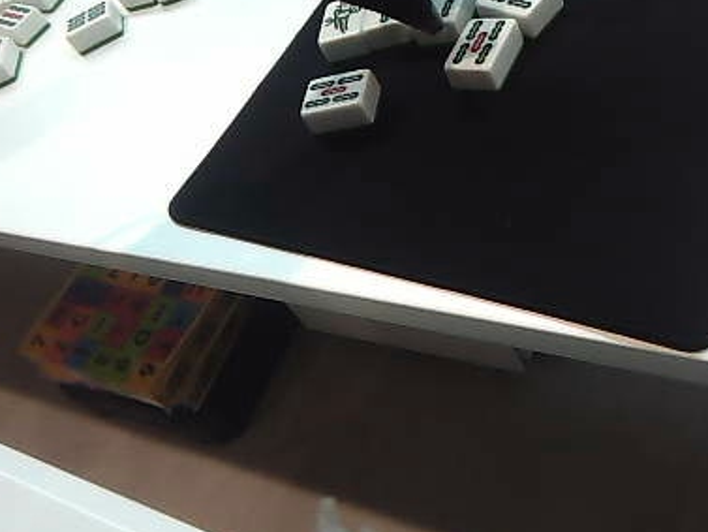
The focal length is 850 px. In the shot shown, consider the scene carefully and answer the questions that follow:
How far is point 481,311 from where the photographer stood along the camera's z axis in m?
0.417

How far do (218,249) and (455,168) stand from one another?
0.515 feet

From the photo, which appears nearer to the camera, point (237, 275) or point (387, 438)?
point (237, 275)

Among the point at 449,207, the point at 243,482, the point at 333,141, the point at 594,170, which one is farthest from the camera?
the point at 243,482

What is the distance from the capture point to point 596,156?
0.440m

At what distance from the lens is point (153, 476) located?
1484mm

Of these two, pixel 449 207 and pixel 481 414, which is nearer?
pixel 449 207

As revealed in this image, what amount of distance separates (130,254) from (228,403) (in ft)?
2.920

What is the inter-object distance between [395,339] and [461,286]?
96.8cm

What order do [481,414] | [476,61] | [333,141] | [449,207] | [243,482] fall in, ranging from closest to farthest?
[449,207]
[476,61]
[333,141]
[481,414]
[243,482]

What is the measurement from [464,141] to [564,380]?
825 mm

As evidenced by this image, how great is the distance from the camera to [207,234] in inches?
21.65

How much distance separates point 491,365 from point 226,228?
2.728 feet

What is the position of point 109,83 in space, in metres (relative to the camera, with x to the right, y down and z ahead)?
(-0.200, -0.151, 0.721)

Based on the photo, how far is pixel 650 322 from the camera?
369mm

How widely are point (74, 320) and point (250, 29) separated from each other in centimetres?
97.3

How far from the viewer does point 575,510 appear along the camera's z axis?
3.704 feet

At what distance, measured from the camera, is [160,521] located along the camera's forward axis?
44.5cm

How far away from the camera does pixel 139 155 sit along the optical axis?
636 mm

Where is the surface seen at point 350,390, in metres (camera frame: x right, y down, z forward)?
(-0.005, 0.201, 1.406)

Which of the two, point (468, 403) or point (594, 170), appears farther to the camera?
point (468, 403)

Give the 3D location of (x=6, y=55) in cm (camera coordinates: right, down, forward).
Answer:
(-31.2, -19.1, 79.9)

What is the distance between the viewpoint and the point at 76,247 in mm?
609
